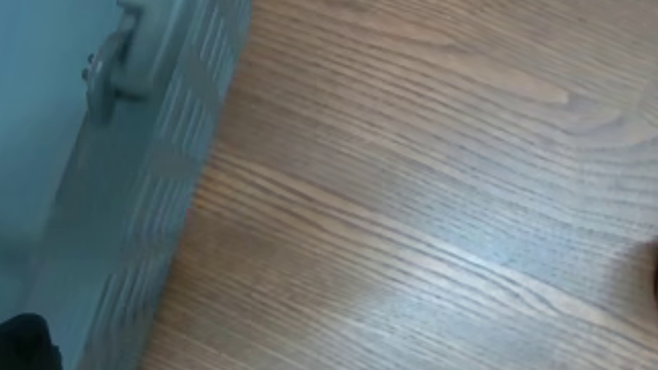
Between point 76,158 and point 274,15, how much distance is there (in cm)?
29.8

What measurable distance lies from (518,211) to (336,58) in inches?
6.05

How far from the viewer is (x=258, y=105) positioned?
42.9 cm

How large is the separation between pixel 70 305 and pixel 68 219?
0.020m

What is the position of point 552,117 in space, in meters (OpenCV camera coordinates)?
(0.147, -0.044, 0.425)

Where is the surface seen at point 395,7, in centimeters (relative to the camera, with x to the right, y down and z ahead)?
(4.4, -11.8, 43.2)

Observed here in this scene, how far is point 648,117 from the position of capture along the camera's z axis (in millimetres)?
424

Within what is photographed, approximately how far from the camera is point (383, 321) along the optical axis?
0.419m

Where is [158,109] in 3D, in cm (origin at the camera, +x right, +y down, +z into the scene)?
(-3.9, -1.8, 15.5)

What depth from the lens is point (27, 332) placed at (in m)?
0.093

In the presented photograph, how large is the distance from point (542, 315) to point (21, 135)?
13.37 inches

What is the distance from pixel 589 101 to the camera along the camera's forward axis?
42.5 centimetres

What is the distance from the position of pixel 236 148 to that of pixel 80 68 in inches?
4.22

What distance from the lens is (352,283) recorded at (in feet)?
1.379

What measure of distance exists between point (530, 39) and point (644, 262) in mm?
163

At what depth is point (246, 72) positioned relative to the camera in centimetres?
43.0

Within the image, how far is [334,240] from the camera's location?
0.422 m

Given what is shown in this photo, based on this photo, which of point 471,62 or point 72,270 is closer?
point 72,270

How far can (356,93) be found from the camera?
42.8cm

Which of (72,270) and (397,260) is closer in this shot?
(72,270)
